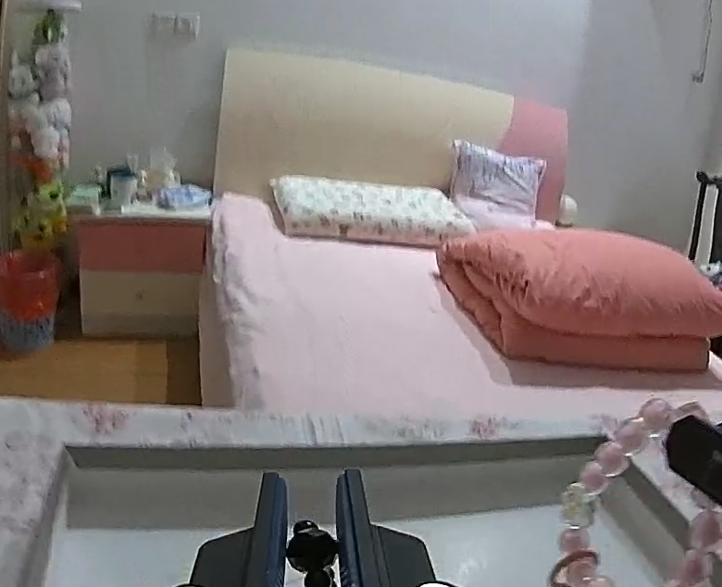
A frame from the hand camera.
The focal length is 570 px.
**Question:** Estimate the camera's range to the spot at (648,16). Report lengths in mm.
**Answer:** 2335 mm

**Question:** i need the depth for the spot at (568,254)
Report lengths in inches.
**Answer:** 50.9 in

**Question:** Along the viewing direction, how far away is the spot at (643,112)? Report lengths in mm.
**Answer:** 2507 mm

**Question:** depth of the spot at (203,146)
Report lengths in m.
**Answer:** 2.049 m

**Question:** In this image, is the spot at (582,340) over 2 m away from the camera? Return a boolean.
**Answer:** false

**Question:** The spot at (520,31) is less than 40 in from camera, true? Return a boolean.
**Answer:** false

